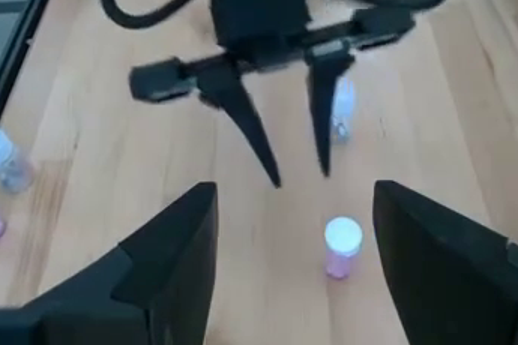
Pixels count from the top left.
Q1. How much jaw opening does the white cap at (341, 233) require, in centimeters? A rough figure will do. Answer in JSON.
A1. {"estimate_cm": 3}

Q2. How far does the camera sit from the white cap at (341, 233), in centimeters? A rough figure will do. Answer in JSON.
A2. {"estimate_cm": 34}

